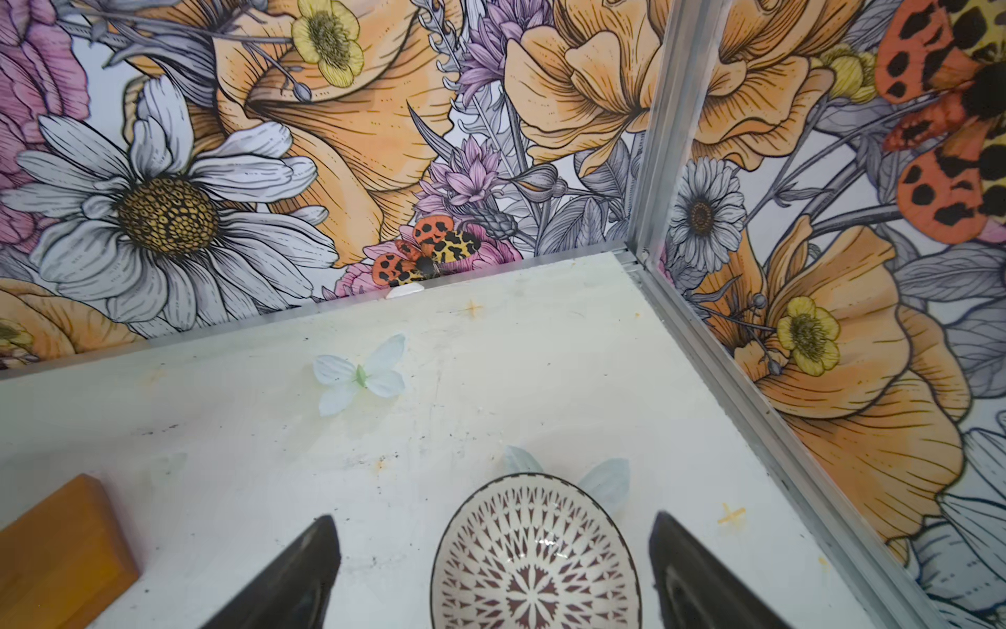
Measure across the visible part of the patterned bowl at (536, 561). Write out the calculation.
Physical size ≈ 11.1 cm
Edges: (437, 550), (628, 550)
Size in the image = 628 - 437 = 191 px
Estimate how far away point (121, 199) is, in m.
0.37
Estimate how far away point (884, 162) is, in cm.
23.3
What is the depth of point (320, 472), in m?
0.31
